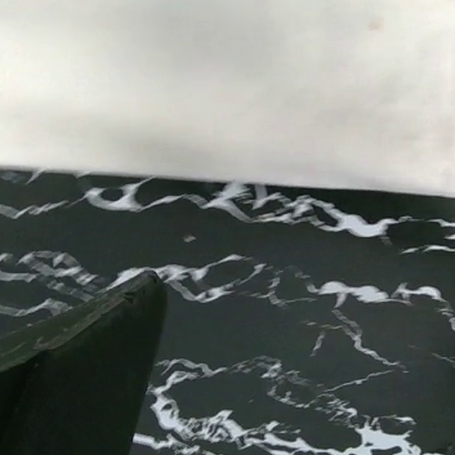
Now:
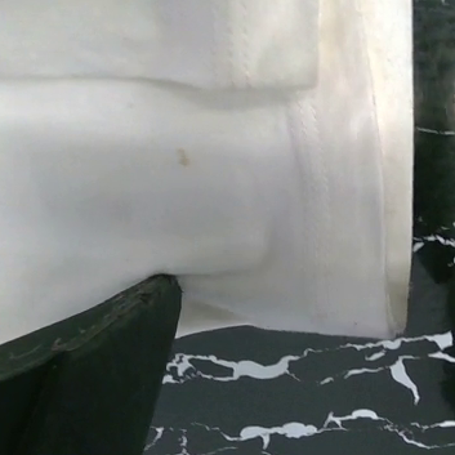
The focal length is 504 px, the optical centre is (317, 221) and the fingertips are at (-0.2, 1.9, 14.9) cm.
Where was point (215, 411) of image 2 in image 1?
[311, 259]
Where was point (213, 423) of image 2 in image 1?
[305, 270]
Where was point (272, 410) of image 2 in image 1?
[357, 269]
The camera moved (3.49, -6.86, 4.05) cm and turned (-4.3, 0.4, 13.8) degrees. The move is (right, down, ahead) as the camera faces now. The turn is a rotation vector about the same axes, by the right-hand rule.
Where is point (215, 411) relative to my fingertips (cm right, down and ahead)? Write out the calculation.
Match in image 1: (311, 259)
Lens distortion: small
Without the rotation = (311, 259) rotated by (4.3, -0.4, -13.8) degrees = (312, 222)
Disparity in y = 222 - 411 = -189 px
Pixels from centre = 222 - 221 = 1 px
Depth = (focal length · move down - pixels from centre · move ahead) / disparity = (504 · (-6.86) - 1 · 4.05) / (-189) = (-3457.44 - 4.05) / (-189) = -3461.49 / (-189) = 18.3 cm
Right of the camera = (x - centre x) · depth / focal length = (215 - 317) · 18.3 / 504 = -3.7 cm
Down from the camera = (y - centre y) · depth / focal length = (411 - 221) · 18.3 / 504 = 6.9 cm
From the fingertips = (right, down, depth) - fingertips = (-3.7, 6.9, 18.3) - (-0.2, 1.9, 14.9) = (-3.5, 5.0, 3.4) cm
Is that point where the fingertips would close? no
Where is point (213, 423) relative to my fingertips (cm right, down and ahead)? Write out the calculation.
Match in image 1: (305, 270)
Lens distortion: small
Without the rotation = (305, 270) rotated by (4.3, -0.4, -13.8) degrees = (309, 234)
Disparity in y = 234 - 423 = -189 px
Pixels from centre = 234 - 221 = 13 px
Depth = (focal length · move down - pixels from centre · move ahead) / disparity = (504 · (-6.86) - 13 · 4.05) / (-189) = (-3457.44 - 52.65) / (-189) = -3510.09 / (-189) = 18.6 cm
Right of the camera = (x - centre x) · depth / focal length = (213 - 317) · 18.6 / 504 = -3.8 cm
Down from the camera = (y - centre y) · depth / focal length = (423 - 221) · 18.6 / 504 = 7.5 cm
From the fingertips = (right, down, depth) - fingertips = (-3.8, 7.5, 18.6) - (-0.2, 1.9, 14.9) = (-3.6, 5.6, 3.7) cm
Is that point where the fingertips would close? no
